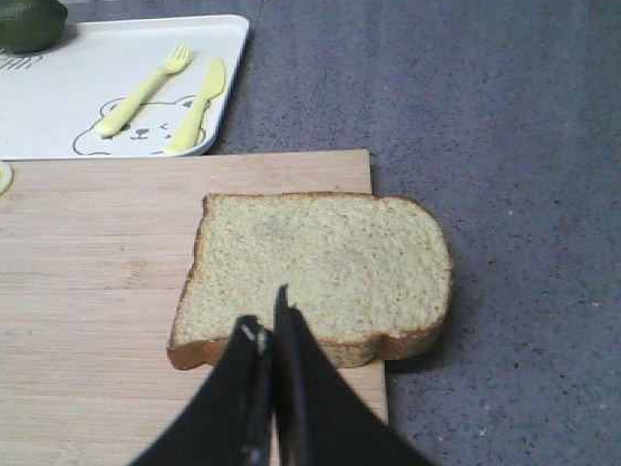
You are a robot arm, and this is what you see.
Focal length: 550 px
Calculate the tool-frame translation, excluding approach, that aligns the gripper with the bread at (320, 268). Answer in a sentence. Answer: Move the gripper 2.8 centimeters to the right and 6.5 centimeters down.
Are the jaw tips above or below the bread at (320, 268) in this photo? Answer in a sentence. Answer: The jaw tips appear below the bread at (320, 268) in the photo.
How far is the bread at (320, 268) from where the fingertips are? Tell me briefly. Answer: About 18.3 centimeters from the bread at (320, 268).
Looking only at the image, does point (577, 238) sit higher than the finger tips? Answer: Yes.
